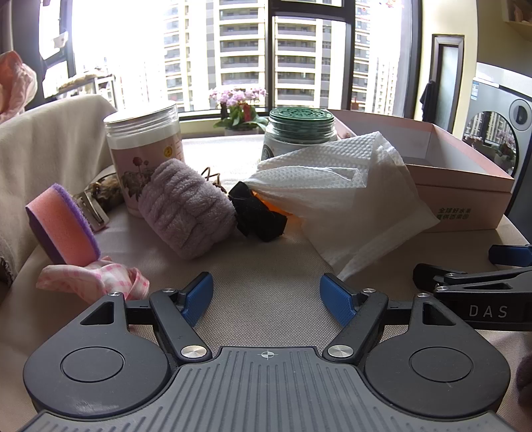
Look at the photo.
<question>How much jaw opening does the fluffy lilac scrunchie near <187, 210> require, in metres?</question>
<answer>0.056</answer>
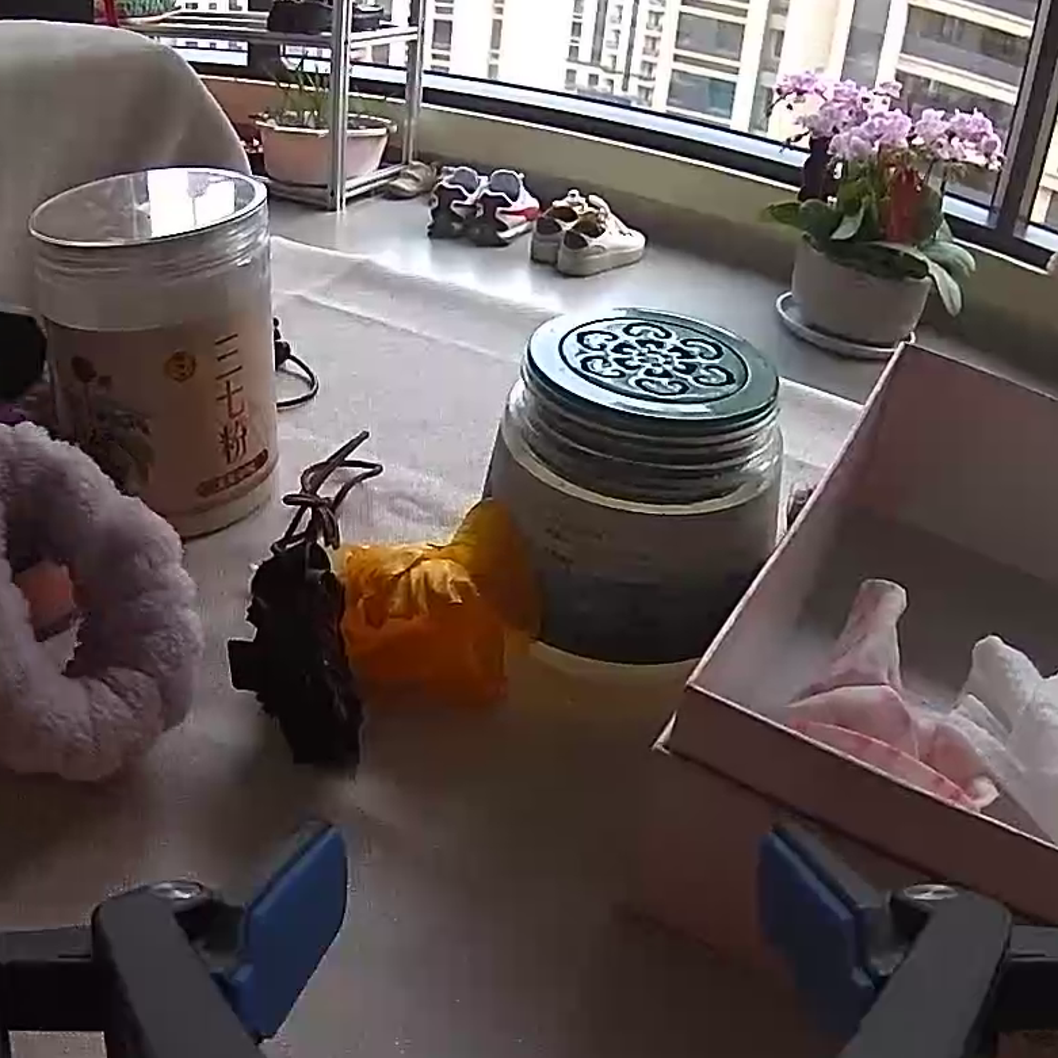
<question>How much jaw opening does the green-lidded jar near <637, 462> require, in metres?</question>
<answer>0.075</answer>
